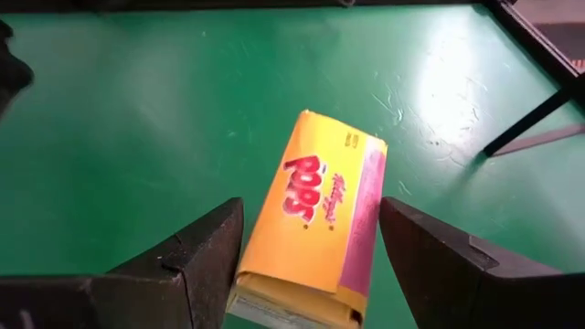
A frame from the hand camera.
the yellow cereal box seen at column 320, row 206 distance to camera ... 10 cm.
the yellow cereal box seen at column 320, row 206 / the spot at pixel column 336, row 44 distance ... 29 cm.
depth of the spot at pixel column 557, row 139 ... 34 cm.
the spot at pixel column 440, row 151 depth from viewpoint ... 29 cm.
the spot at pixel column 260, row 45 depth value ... 32 cm.
